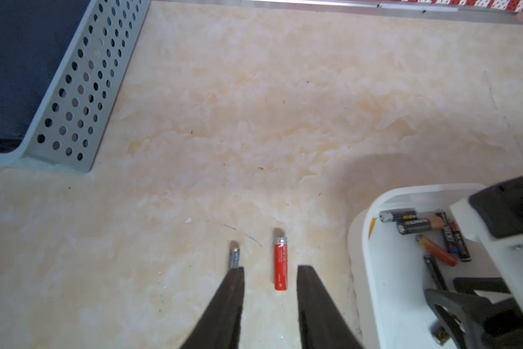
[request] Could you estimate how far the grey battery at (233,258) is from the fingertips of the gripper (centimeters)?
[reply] 14.1 cm
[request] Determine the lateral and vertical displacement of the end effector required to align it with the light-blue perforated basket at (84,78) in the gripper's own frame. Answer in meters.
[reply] left by 0.193 m / up by 0.056 m
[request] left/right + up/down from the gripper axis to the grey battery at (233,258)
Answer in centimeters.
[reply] left by 3.6 cm / down by 10.1 cm
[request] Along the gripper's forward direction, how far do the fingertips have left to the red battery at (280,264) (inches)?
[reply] 3.4 in
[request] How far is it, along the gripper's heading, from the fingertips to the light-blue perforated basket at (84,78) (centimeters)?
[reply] 17.2 cm
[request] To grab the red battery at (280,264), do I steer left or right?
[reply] right
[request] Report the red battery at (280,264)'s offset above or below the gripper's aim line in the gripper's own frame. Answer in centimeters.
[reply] down by 10.4 cm
